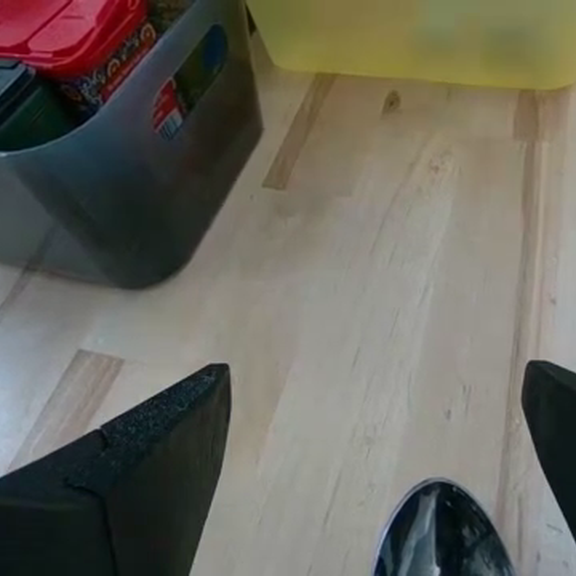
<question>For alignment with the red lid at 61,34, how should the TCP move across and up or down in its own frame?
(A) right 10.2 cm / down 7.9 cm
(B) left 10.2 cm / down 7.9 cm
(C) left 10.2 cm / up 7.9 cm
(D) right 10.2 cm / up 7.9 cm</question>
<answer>(C) left 10.2 cm / up 7.9 cm</answer>
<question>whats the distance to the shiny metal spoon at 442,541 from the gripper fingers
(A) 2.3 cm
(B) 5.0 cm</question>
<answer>(B) 5.0 cm</answer>
